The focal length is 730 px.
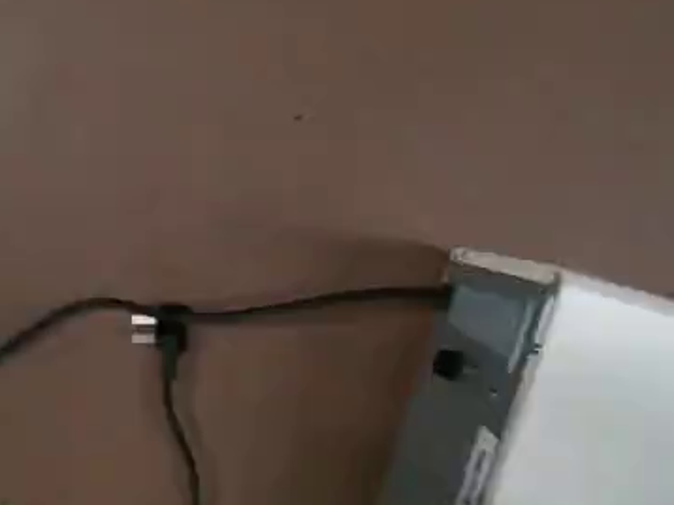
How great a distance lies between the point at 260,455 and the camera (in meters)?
0.536

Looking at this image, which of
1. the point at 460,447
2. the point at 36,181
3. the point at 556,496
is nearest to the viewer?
the point at 556,496

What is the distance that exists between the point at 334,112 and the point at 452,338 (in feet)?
0.580

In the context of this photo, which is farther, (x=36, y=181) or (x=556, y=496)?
(x=36, y=181)

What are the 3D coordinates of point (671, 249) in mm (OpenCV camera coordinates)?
(240, -1, 549)

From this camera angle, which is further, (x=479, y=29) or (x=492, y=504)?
(x=479, y=29)

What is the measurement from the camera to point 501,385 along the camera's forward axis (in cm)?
36.5

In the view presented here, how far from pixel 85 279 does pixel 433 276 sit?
251mm

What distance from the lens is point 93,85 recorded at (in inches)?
19.74

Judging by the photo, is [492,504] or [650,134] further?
[650,134]

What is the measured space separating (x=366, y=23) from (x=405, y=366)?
245 mm

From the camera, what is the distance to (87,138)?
50.4 cm

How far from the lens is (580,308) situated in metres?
0.339

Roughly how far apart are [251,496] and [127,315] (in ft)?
0.539

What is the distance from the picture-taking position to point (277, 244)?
0.526m

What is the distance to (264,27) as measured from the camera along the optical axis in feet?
1.673

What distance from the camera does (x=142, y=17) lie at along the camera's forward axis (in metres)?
0.501

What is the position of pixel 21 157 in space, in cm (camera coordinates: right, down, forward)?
(-22.2, -6.7, 50.0)

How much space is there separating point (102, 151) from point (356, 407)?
0.857 feet

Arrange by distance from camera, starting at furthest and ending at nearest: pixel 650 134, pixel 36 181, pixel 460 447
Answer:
pixel 650 134, pixel 36 181, pixel 460 447

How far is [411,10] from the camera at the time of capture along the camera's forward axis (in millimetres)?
519

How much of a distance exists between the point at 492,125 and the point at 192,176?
0.214 m

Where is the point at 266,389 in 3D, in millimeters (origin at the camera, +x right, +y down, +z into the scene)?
(-52, 101, 534)
